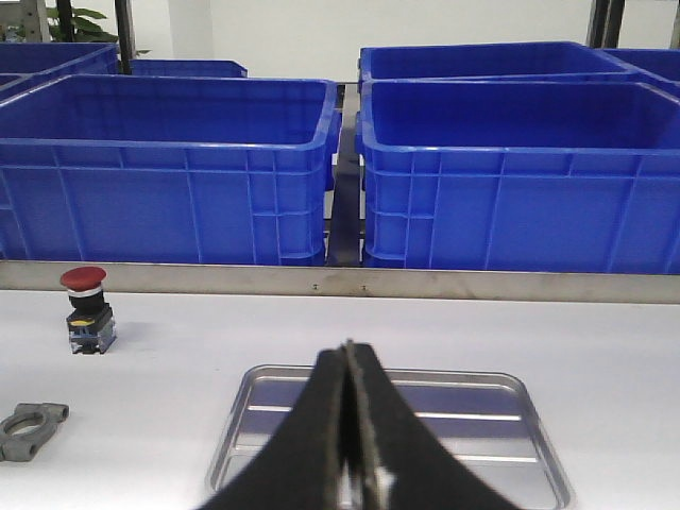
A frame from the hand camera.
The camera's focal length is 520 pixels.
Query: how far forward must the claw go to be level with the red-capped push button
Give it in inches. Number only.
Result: 13.1
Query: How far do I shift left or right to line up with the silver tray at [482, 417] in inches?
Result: 4.3 right
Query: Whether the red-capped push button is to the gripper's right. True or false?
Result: False
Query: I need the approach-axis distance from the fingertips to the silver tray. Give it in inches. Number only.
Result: 9.5
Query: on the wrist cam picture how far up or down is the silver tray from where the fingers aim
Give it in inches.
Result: 7.9 down
